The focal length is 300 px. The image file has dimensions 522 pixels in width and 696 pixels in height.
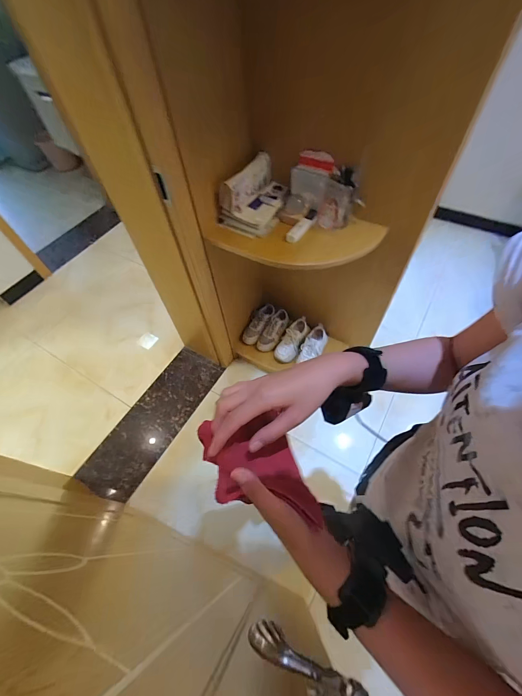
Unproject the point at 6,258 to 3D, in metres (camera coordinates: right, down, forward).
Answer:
(-1.405, -0.495, 1.632)

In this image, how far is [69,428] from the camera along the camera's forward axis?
1.425 metres

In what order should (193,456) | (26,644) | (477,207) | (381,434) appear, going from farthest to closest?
(477,207)
(193,456)
(381,434)
(26,644)

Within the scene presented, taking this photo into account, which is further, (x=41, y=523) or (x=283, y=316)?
(x=283, y=316)

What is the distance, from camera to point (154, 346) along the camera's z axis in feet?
5.368

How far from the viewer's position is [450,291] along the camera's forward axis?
1.729 m

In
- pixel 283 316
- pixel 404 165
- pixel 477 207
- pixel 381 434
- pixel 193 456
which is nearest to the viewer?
pixel 381 434

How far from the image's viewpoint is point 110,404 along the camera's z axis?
1.443 m

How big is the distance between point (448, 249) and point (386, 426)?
4.925ft

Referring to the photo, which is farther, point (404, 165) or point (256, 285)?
point (256, 285)

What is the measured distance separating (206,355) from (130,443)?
53.4cm

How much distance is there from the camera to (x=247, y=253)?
91.9 centimetres

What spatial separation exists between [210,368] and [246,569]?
86.7 cm

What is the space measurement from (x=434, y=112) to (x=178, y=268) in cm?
94.0

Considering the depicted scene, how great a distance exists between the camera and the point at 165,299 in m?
1.296

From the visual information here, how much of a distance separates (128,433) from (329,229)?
1202mm

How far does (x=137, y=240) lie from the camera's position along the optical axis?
106.5 cm

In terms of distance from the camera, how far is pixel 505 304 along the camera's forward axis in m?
0.277

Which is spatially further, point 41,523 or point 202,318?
point 202,318

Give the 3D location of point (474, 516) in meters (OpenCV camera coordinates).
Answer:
(0.146, 0.115, 0.202)

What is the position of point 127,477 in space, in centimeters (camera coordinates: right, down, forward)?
(-56.4, 54.6, 124.6)

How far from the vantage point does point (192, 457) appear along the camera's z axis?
1.260m

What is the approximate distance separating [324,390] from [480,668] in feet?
0.830
